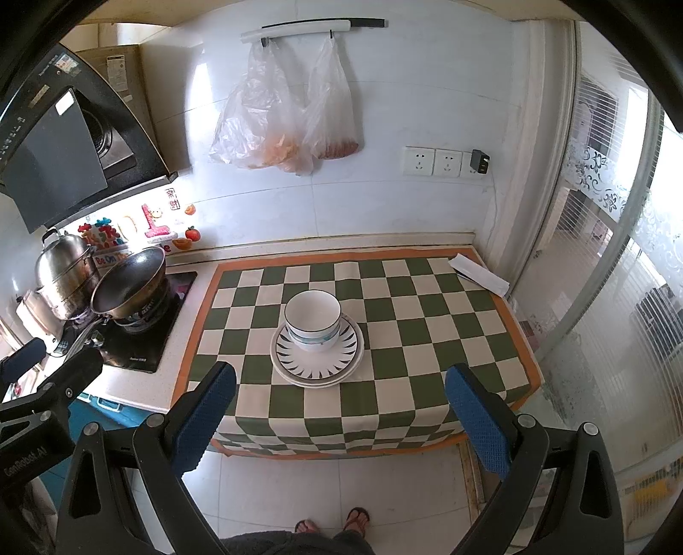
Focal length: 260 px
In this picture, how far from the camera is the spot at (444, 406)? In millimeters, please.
The spot at (444, 406) sits about 482 millimeters away.
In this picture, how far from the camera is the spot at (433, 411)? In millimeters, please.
The spot at (433, 411) sits about 481 millimeters away.
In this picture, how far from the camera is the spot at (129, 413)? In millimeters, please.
The spot at (129, 413) sits about 540 millimeters away.
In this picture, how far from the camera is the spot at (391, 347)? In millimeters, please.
The spot at (391, 347) sits about 595 millimeters away.
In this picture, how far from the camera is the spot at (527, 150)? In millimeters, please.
The spot at (527, 150) sits about 524 millimeters away.
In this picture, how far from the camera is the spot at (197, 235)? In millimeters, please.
The spot at (197, 235) sits about 816 millimeters away.
